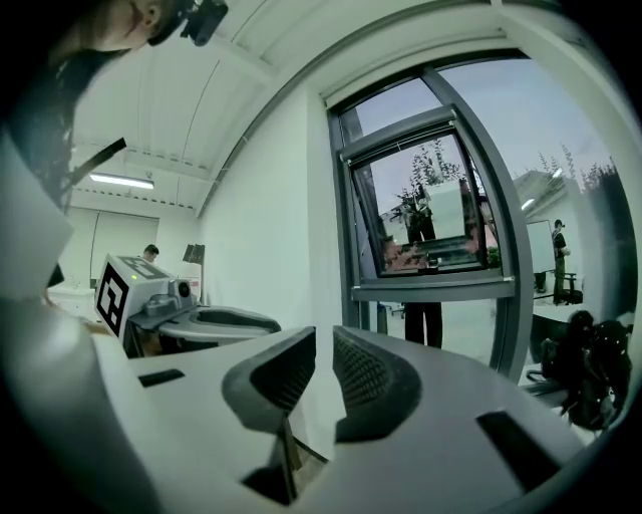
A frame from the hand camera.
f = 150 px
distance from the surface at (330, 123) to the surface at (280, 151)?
roughly 462 millimeters
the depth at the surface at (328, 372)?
roughly 623 millimeters
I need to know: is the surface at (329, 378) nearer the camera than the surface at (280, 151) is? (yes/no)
yes
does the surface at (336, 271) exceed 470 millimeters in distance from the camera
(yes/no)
yes
